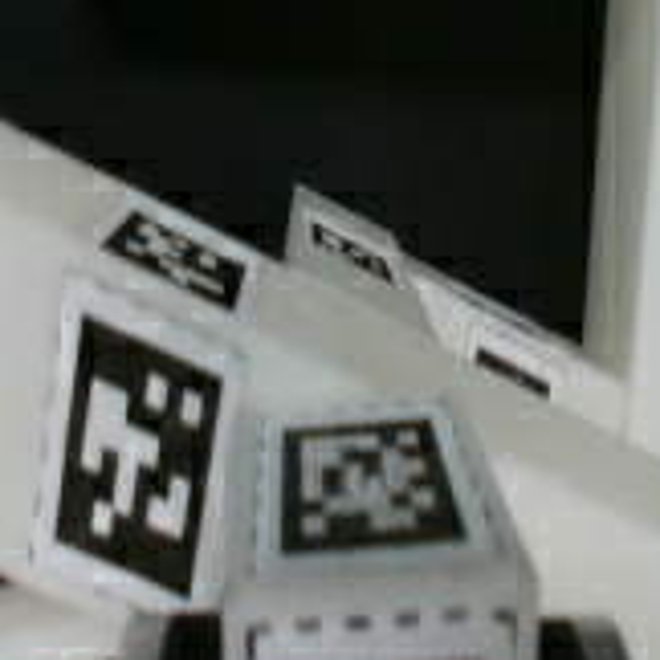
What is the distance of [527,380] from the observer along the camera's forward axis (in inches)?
6.41

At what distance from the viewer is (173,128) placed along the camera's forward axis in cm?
18.0

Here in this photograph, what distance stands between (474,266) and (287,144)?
2.30 inches

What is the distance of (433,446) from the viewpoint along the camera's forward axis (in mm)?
74

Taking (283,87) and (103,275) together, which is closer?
(103,275)

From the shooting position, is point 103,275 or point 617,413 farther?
point 617,413

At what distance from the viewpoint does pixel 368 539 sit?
6.4 centimetres

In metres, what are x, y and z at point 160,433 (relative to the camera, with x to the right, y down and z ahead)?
(-0.024, 0.008, 0.091)

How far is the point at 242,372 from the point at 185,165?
0.331 ft

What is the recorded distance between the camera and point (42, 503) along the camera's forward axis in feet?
0.301

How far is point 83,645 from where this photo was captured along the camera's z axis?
103mm

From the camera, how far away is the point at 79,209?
0.313ft

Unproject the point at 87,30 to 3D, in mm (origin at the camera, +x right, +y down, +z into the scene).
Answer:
(-66, -46, 176)

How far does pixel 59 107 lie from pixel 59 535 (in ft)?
0.351

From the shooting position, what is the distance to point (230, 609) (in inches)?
2.35

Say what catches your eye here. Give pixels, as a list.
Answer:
- small cube leg [364, 560]

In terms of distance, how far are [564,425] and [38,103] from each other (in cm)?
14.6
